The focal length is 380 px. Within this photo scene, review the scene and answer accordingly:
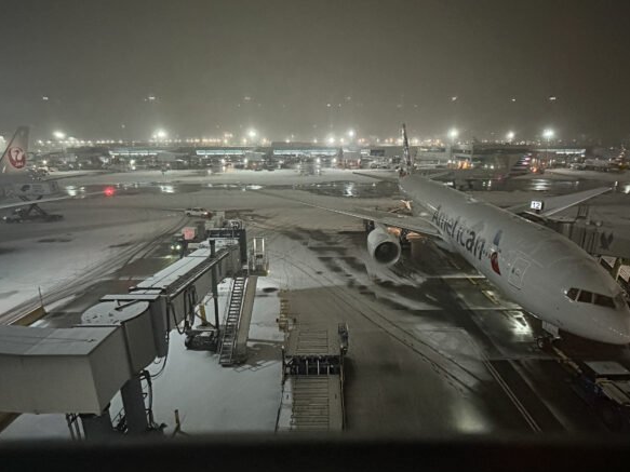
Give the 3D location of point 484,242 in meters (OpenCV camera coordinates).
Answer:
(7.74, 0.29, 16.95)

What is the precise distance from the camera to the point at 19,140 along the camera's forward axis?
40.7 meters

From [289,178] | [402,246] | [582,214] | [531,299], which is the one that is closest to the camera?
[531,299]

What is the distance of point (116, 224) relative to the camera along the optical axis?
3796 cm

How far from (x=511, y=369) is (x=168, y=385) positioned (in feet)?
40.0

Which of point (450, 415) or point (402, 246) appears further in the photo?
point (402, 246)

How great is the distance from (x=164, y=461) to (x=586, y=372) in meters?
14.5

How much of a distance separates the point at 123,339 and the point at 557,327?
14.0 meters

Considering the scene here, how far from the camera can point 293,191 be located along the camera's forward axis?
182 feet

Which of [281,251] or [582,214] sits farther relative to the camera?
[582,214]

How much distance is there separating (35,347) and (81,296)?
17.8 meters

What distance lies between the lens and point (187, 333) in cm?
1483

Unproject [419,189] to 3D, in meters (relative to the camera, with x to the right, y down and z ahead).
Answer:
(8.48, -3.74, 30.15)

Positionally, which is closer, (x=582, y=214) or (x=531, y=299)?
(x=531, y=299)

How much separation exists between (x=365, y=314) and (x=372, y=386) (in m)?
5.34

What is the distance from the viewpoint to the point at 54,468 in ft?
6.71

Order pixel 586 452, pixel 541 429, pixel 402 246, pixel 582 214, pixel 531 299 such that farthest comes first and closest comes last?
pixel 582 214 → pixel 402 246 → pixel 531 299 → pixel 541 429 → pixel 586 452

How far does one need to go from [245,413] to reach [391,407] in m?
4.57

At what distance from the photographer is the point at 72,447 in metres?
2.17

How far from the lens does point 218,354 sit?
14.8 meters

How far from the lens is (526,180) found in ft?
231

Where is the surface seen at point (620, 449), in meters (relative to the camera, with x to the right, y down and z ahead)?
(1.68, 1.17, 2.01)

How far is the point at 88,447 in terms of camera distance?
212cm
